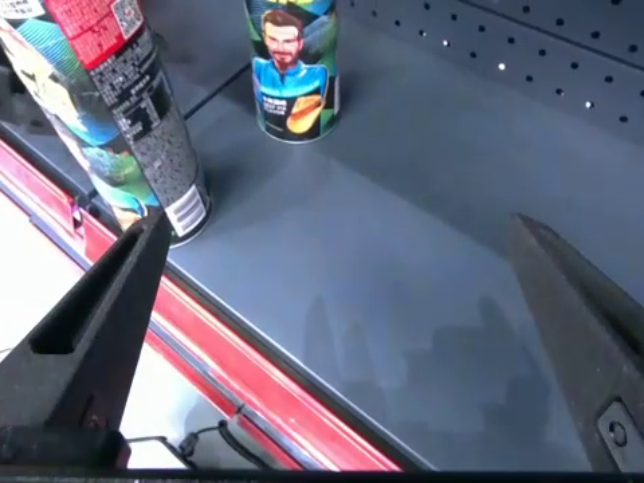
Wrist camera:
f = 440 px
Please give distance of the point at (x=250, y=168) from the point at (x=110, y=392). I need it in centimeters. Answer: 25.5
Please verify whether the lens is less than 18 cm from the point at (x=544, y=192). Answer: No.
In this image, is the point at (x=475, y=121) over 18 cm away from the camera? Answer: Yes.
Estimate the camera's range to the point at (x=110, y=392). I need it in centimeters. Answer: 8.6
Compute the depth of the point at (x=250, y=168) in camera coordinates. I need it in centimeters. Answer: 32.6
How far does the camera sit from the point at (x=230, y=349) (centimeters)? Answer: 26.5
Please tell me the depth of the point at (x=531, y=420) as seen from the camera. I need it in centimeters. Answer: 23.8
